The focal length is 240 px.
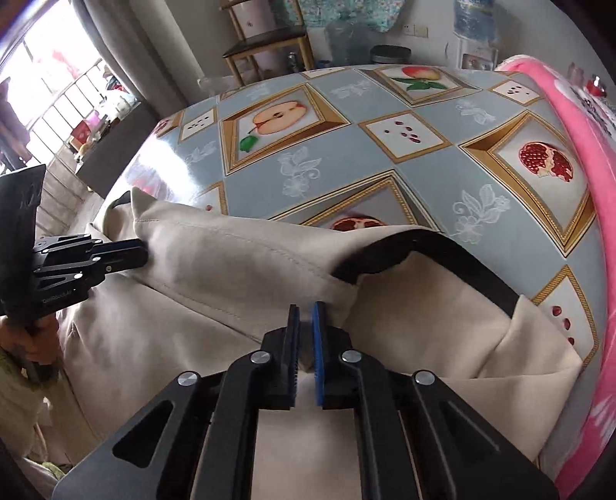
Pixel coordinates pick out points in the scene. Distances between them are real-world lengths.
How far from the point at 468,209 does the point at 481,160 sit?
61mm

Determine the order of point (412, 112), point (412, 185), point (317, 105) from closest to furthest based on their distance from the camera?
point (412, 185) → point (412, 112) → point (317, 105)

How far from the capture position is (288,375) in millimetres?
73

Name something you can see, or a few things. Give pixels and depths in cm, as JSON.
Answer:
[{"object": "garment", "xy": [231, 262], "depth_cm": 13.1}]

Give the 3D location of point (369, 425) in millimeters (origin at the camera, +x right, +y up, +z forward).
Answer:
(17, -44, 48)

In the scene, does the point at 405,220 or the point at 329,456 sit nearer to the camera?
the point at 329,456

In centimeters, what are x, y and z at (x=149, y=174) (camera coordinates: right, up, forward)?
(-22.4, 11.6, 27.3)

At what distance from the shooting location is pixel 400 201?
158 mm

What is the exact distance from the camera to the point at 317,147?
0.202 metres

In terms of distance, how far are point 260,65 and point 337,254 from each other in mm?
1677

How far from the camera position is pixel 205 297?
0.456 ft

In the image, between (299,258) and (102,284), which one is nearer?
(299,258)

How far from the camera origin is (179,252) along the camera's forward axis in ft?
0.480

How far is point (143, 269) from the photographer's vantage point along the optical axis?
168 millimetres

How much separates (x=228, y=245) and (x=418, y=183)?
14.4 centimetres

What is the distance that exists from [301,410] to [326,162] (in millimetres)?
182

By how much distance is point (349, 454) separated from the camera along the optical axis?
8.3 cm

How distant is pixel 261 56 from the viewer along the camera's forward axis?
1122mm
